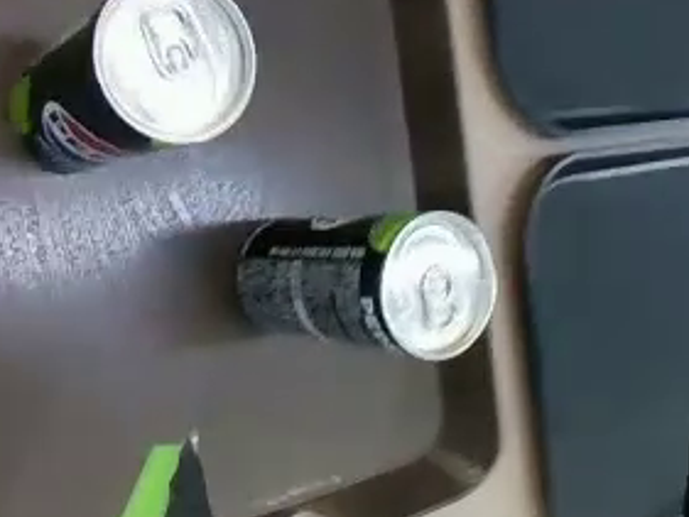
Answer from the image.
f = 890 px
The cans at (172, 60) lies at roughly 255 millimeters from the camera.
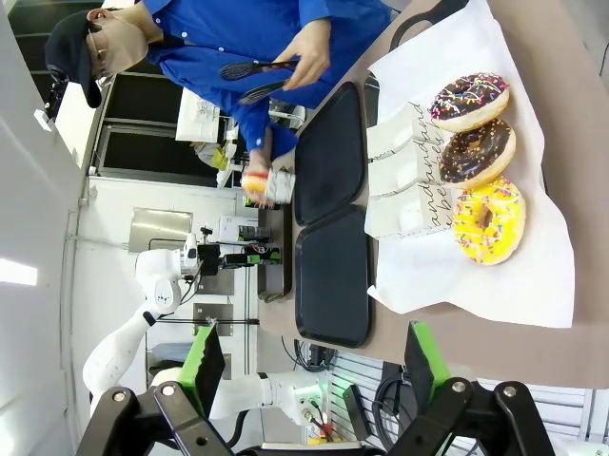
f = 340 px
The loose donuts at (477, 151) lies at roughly 316 millimeters from the camera.
